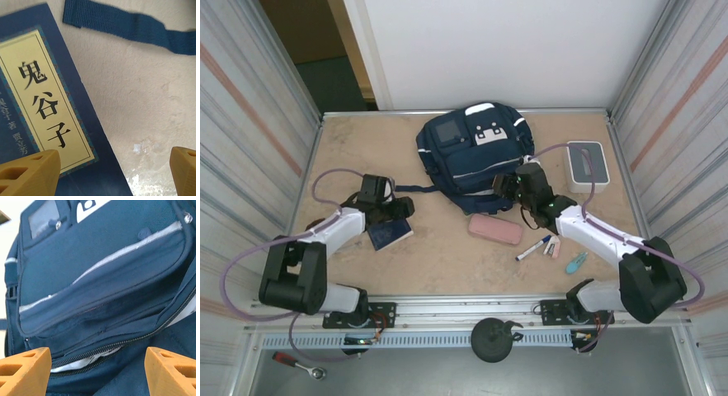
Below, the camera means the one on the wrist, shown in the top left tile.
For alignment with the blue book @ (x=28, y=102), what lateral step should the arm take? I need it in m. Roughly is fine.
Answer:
0.06 metres to the left.
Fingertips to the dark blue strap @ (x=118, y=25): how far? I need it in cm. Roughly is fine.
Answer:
11 centimetres.
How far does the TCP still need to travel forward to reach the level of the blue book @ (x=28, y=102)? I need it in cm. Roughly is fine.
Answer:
2 centimetres.
